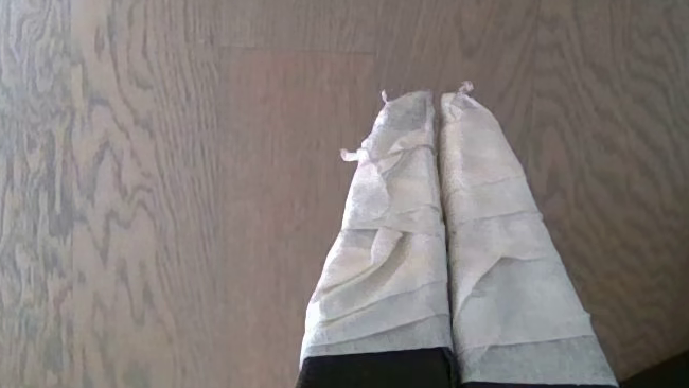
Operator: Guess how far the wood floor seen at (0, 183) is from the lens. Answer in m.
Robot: Roughly 0.613m
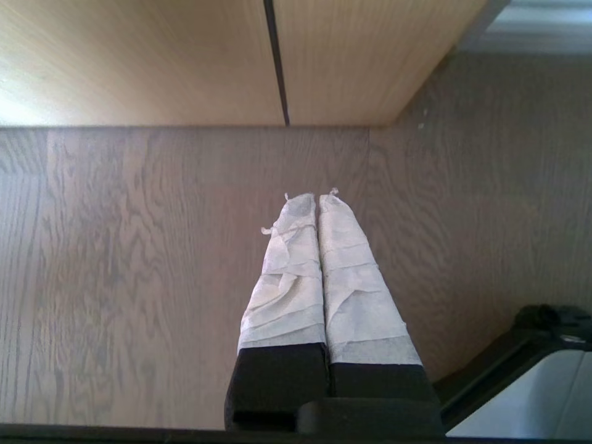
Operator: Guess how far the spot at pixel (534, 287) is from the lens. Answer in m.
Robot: Roughly 0.619m
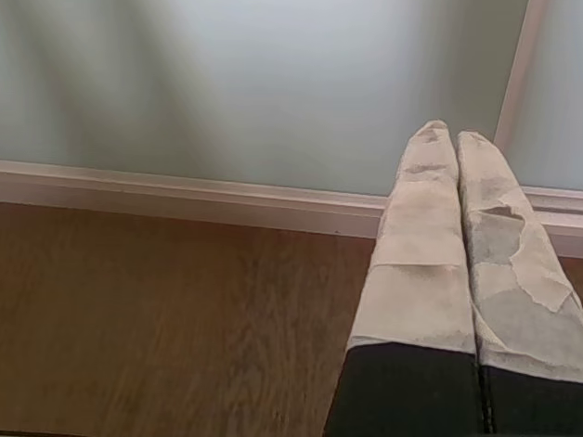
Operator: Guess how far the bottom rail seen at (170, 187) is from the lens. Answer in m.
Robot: Roughly 0.863m
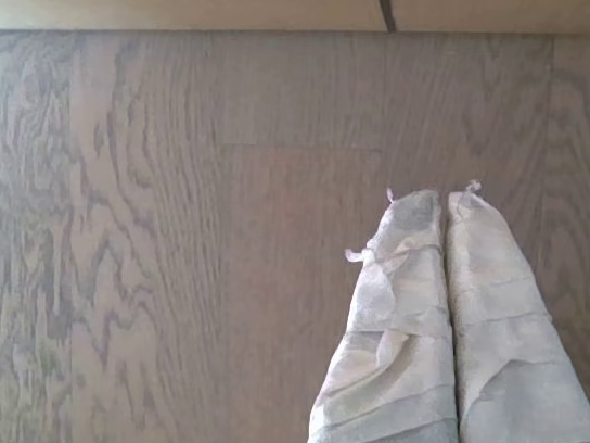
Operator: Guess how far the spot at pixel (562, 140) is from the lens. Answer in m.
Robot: Roughly 0.544m
